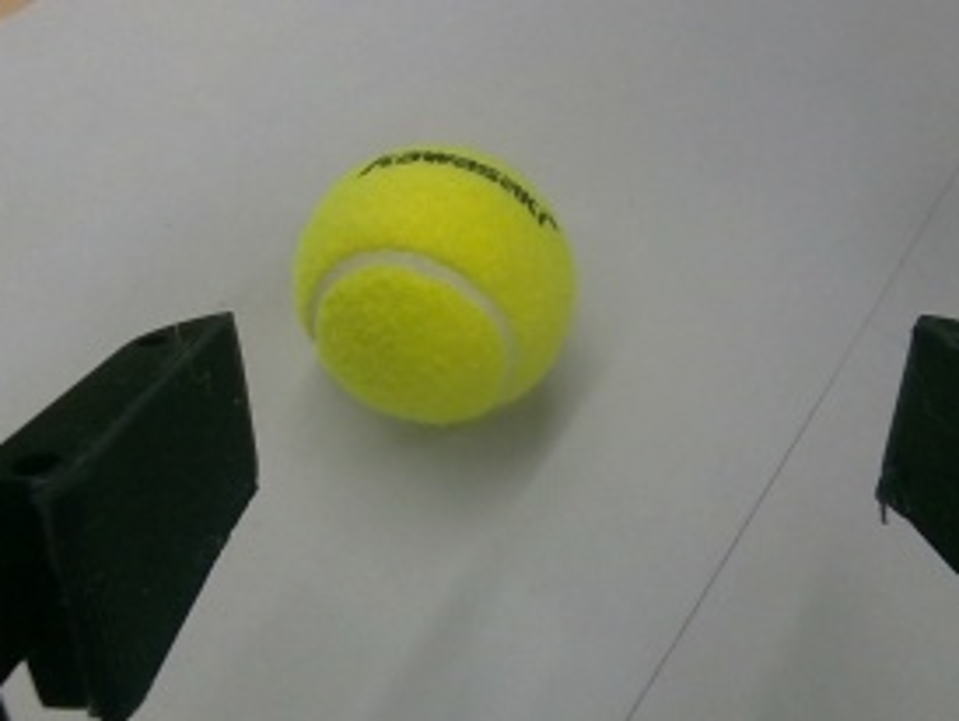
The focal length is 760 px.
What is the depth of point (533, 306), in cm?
16.6
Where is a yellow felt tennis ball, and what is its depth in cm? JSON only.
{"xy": [432, 257], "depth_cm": 15.4}
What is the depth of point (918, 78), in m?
0.292
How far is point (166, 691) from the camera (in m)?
0.169
